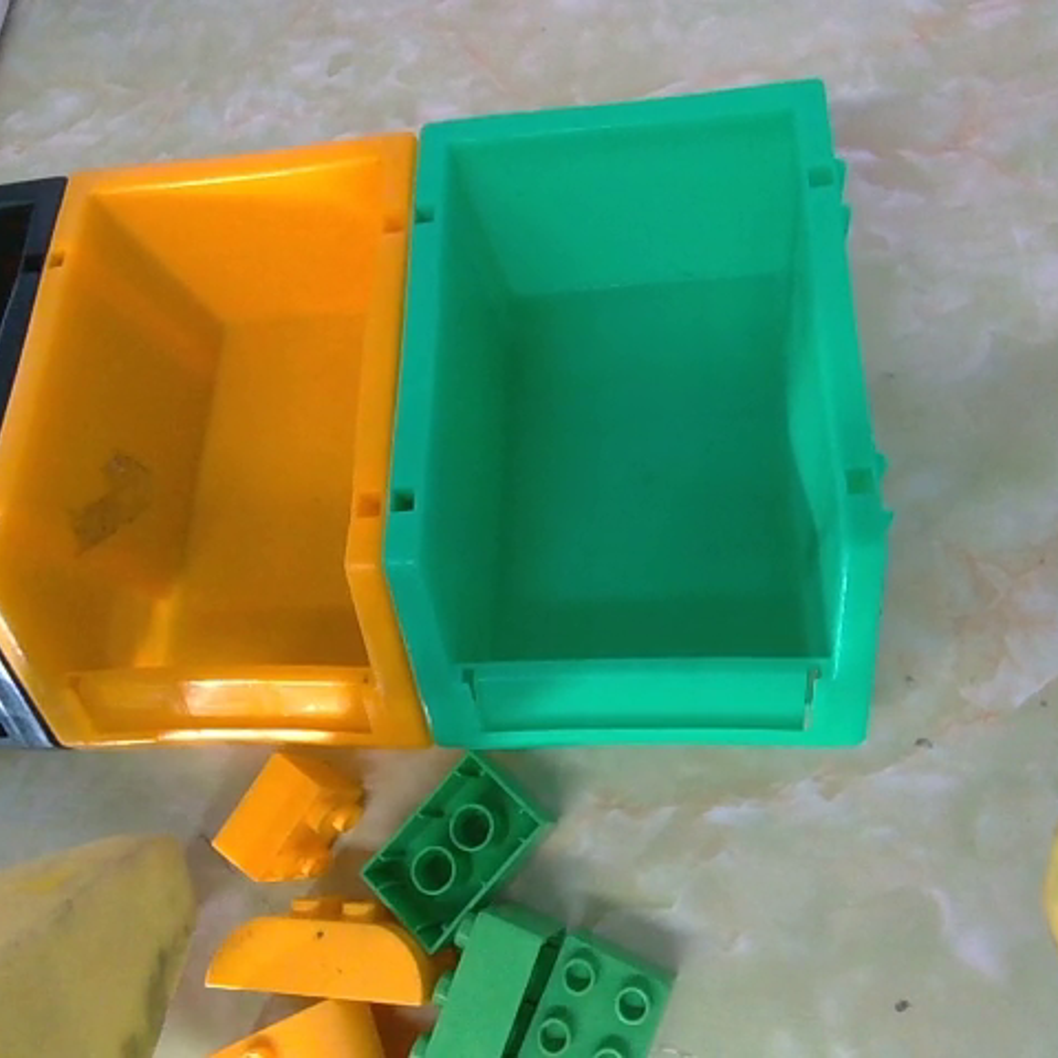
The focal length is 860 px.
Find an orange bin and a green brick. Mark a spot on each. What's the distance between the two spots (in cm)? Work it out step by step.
Orange bin: at (192, 446), depth ≈ 32.0 cm
Green brick: at (472, 832), depth ≈ 25.1 cm
Difference in the image plane ≈ 16.6 cm
Depth difference = 32.0 - 25.1 = 6.9 cm
Total distance = √(difference in the image plane² + depth difference²) = √(16.6² + 6.9²) = 18.0 cm
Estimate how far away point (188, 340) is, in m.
0.321
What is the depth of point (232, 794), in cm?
28.5
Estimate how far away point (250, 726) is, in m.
0.254
